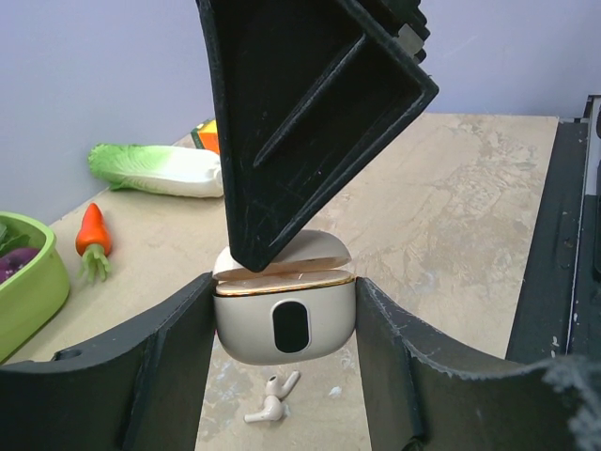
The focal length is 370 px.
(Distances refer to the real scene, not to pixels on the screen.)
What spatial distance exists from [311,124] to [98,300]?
43.4cm

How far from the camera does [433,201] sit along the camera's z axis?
45.2 cm

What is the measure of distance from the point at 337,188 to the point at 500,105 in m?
0.634

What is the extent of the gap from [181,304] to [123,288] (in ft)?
1.283

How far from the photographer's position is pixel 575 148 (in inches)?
19.20

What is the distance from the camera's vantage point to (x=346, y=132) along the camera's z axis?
0.357 feet

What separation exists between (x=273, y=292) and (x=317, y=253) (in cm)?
2.2

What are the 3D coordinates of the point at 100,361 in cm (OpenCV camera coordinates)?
(-3.8, 2.4, 6.6)

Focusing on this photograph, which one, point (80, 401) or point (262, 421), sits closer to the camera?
point (80, 401)

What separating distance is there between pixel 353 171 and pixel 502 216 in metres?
0.358

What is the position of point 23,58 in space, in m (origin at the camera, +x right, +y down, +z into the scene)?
(-0.436, -0.262, 0.559)

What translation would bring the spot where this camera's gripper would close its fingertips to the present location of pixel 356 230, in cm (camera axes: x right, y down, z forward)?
(6.8, -2.2, 29.2)

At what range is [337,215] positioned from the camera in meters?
0.470

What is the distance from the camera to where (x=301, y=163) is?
0.112 meters

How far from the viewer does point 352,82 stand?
0.101 meters

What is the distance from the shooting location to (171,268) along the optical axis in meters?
0.459

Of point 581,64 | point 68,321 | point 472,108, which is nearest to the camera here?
point 68,321

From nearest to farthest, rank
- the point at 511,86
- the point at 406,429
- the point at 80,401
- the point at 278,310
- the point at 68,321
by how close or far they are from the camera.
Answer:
the point at 80,401 → the point at 406,429 → the point at 278,310 → the point at 68,321 → the point at 511,86

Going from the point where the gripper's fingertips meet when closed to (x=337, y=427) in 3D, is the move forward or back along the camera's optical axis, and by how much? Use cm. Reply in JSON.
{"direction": "forward", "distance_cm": 12.0}

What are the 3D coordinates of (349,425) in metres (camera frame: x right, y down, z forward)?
(0.032, 0.145, 0.268)

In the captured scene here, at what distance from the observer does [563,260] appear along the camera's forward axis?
34.5cm

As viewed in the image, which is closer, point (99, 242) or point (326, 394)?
point (326, 394)

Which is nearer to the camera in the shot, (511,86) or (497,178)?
(497,178)

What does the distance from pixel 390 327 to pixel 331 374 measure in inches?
9.01

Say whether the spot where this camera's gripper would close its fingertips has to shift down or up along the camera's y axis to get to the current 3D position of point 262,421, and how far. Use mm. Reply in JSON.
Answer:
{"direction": "down", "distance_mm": 125}

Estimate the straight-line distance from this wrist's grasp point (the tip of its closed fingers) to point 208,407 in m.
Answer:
0.211

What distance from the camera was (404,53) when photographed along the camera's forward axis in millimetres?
93
